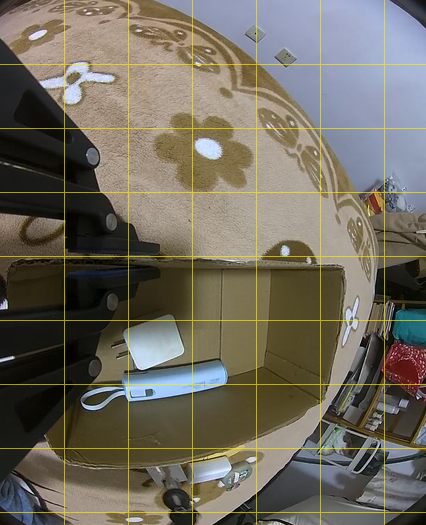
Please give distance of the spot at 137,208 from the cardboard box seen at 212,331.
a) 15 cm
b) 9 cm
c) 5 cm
a
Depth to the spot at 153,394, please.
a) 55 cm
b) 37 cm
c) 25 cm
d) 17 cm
d
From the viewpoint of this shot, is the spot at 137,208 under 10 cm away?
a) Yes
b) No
b
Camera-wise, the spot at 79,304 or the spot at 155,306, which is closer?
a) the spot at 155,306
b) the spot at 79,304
b
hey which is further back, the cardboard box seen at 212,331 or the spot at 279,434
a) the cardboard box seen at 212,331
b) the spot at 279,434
b
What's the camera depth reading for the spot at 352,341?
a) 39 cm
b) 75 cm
a
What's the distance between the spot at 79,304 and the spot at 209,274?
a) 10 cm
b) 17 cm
b
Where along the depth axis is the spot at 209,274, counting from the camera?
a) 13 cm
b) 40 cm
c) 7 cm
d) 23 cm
d
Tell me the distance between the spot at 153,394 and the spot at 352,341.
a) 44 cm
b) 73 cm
a
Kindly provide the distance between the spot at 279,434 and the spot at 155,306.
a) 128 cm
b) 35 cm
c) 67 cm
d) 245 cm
b
